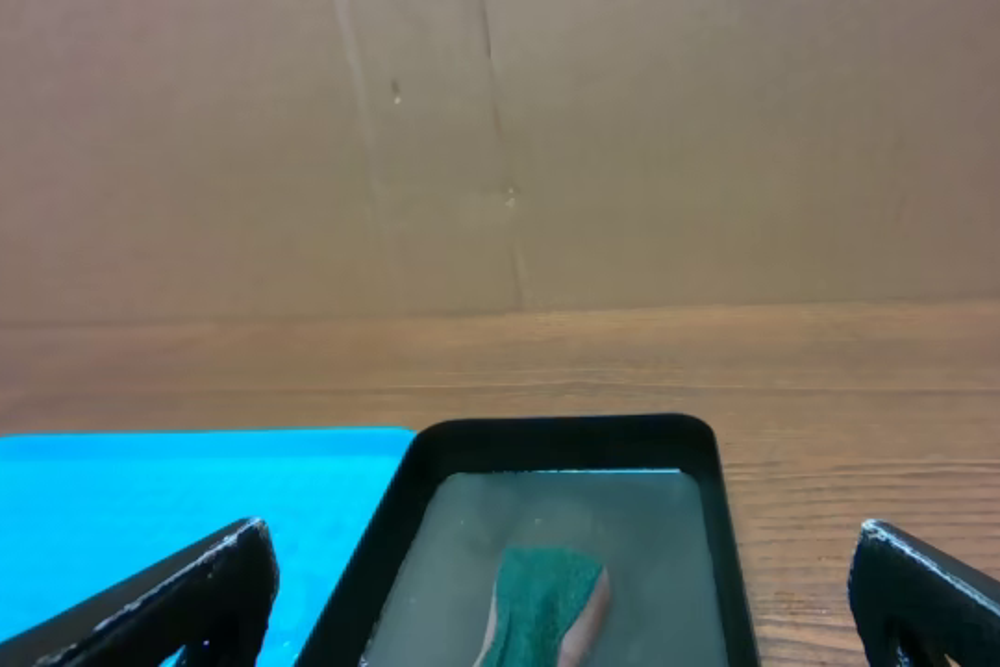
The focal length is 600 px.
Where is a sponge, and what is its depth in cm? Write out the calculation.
Position in the image: (550, 601)
Edge pixels: (493, 600), (599, 627)
Size in pixels = √((599 − 493)² + (627 − 600)²) = 109 px
True size ≈ 5.2 cm
Depth = focal length × true size / size in pixels = 600 × 5.2 / 109 = 28.6 cm
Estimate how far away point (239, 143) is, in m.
0.631
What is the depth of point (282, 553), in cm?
35.6
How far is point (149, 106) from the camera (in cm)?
63.0
